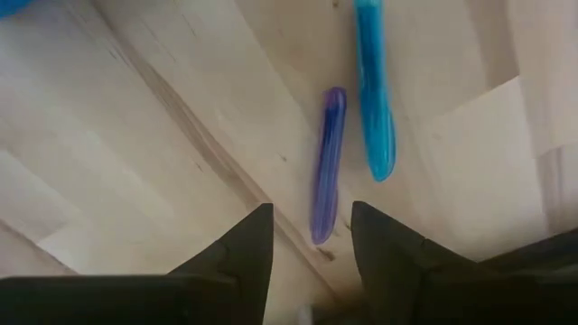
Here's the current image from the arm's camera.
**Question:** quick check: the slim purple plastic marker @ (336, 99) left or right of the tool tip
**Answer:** right

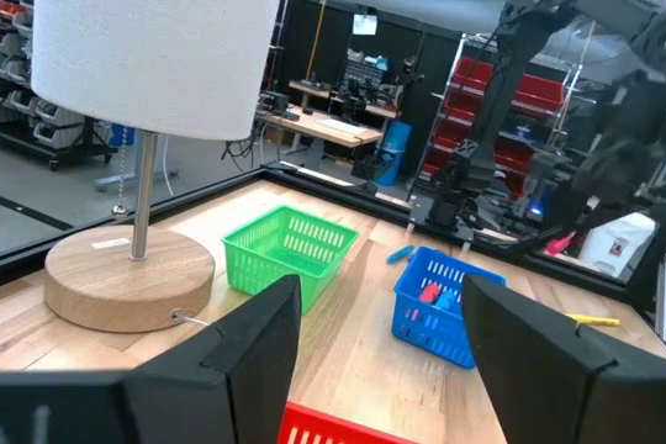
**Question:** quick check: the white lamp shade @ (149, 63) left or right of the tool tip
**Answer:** left

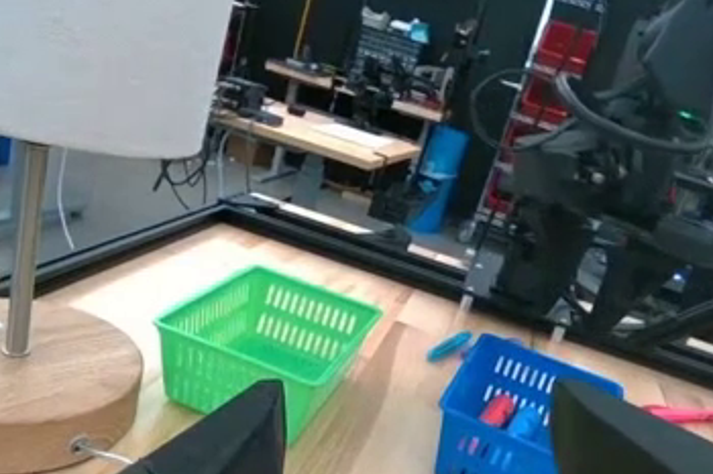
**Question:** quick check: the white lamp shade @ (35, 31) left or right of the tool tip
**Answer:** left

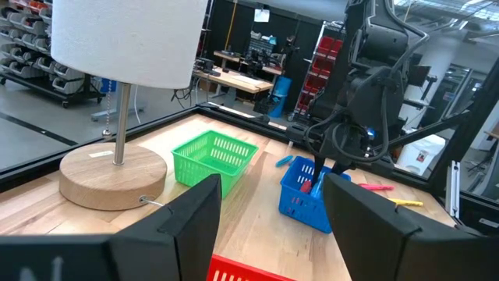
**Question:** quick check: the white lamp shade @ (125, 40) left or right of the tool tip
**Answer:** left

